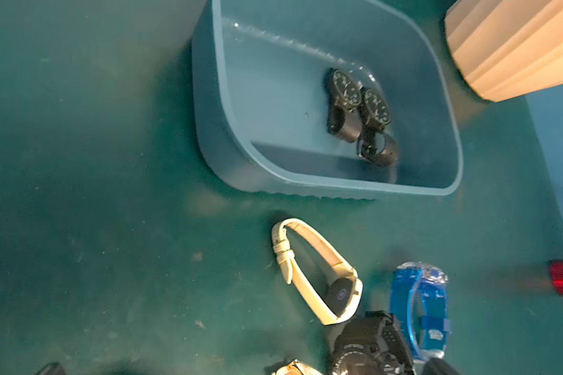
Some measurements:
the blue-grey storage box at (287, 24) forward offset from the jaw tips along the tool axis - 10.3 inches
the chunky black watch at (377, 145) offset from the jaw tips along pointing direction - 9.0 inches
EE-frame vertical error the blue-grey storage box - 1.9 inches up
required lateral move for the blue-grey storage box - right
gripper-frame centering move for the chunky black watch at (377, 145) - 4.8 inches to the right, 1.9 inches down
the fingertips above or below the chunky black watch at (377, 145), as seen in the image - below
